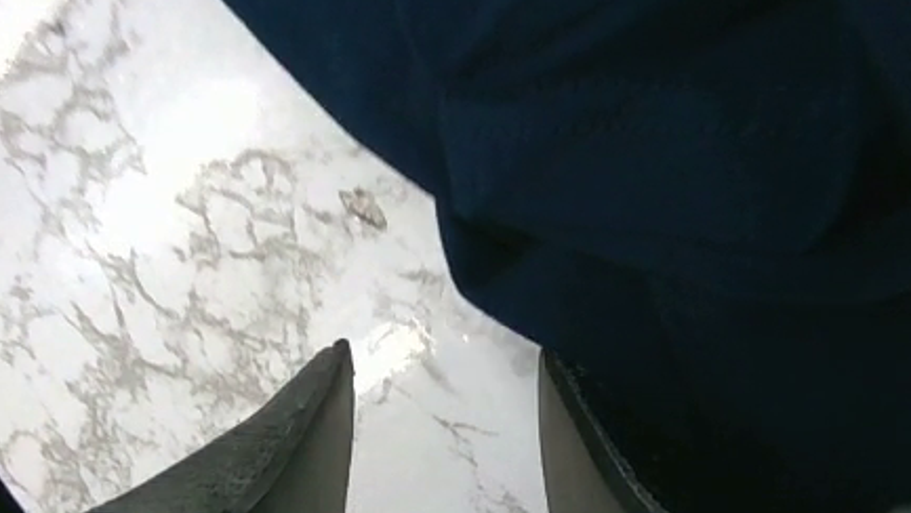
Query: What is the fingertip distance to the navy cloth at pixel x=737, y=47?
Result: Approx. 7cm.
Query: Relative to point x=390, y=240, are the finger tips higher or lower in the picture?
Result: Lower.
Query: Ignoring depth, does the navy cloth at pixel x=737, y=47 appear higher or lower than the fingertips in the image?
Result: Higher.
